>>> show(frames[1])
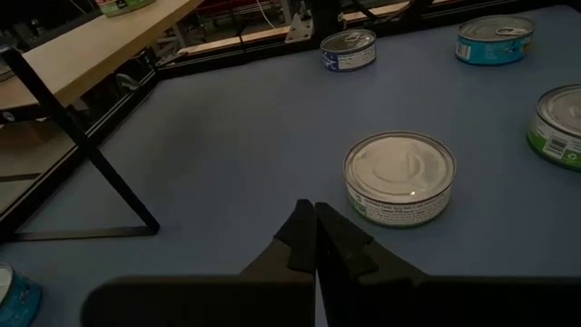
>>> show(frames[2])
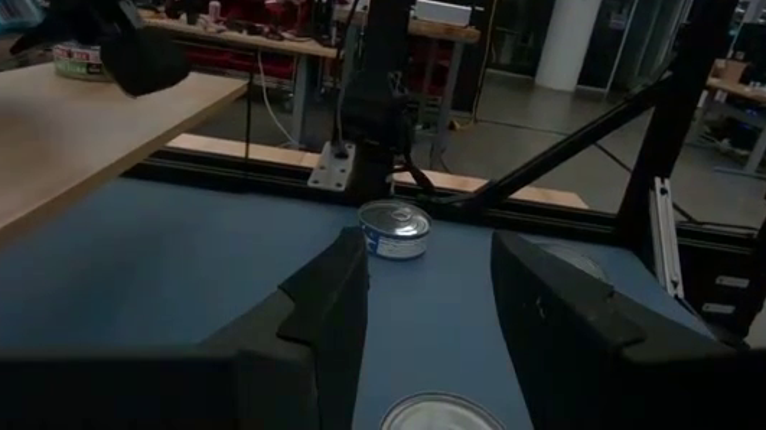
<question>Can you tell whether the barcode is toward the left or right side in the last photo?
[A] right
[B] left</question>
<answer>B</answer>
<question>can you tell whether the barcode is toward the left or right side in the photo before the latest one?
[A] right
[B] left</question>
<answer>A</answer>
